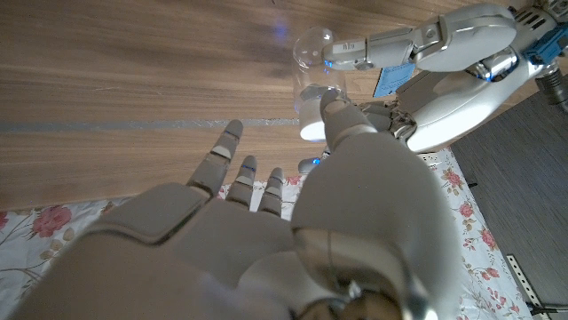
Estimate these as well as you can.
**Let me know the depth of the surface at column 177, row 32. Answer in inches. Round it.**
8 in

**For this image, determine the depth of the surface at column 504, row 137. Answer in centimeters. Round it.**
153 cm

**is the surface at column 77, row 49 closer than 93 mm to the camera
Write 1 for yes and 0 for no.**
0

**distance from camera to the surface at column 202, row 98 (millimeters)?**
294 mm

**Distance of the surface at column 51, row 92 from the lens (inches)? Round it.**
9 in

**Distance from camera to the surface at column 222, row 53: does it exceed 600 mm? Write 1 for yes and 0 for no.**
0

